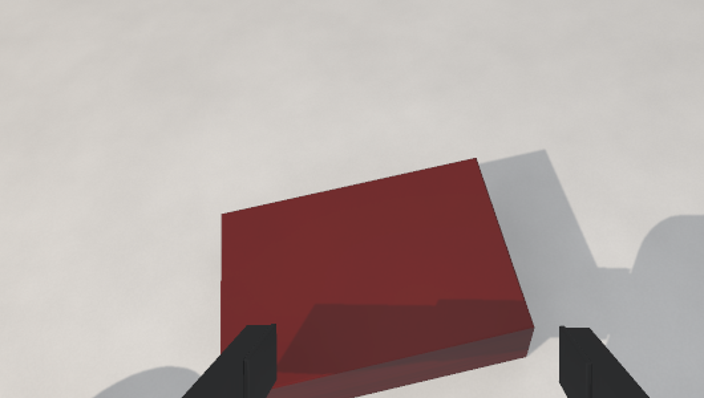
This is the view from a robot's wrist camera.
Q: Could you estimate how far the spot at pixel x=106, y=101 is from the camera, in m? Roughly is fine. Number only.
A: 0.28
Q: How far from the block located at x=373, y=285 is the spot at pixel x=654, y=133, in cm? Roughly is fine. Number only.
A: 14
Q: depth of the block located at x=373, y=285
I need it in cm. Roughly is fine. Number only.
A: 17
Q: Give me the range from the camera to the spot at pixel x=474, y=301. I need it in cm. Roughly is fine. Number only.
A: 16
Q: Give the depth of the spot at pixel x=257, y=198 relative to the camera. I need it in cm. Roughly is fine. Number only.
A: 23
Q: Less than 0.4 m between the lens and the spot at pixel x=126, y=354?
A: Yep
